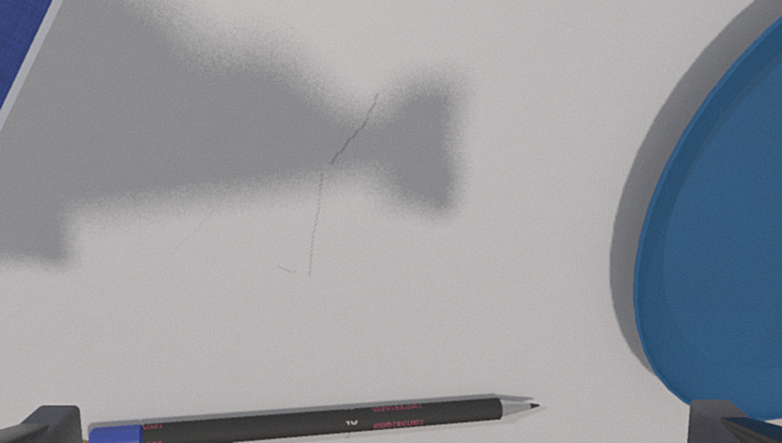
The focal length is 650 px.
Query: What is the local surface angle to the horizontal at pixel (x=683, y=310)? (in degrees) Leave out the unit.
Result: 0
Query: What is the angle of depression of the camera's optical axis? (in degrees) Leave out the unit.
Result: 60
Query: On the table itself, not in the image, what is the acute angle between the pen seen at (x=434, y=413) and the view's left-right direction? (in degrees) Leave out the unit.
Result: 8
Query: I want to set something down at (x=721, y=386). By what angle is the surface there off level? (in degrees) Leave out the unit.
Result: 24
